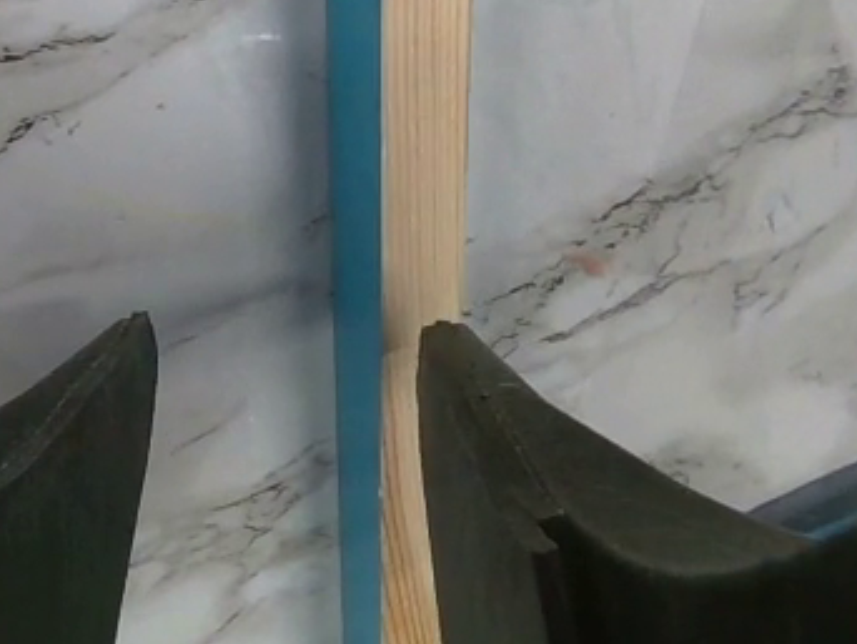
The left/right gap between the gripper fingers and the blue strip at <359, 512> measures 0.01 m to the right.
